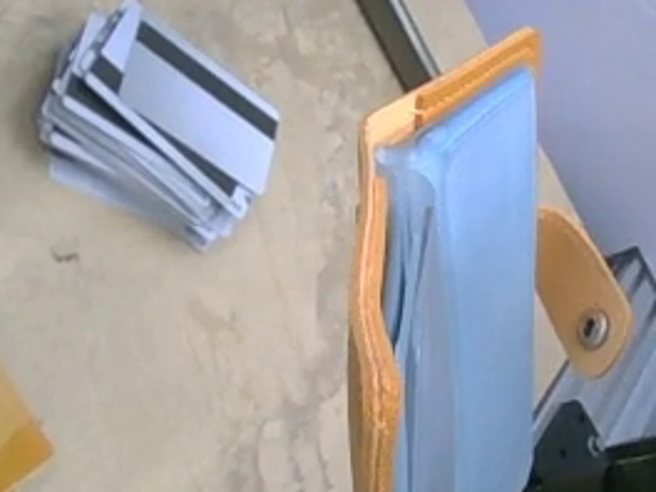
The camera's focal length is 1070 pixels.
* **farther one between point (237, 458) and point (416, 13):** point (416, 13)
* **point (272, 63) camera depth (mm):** 629
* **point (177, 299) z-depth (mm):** 523
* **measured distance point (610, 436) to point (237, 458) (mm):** 356
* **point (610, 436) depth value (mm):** 765
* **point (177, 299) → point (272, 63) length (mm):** 171
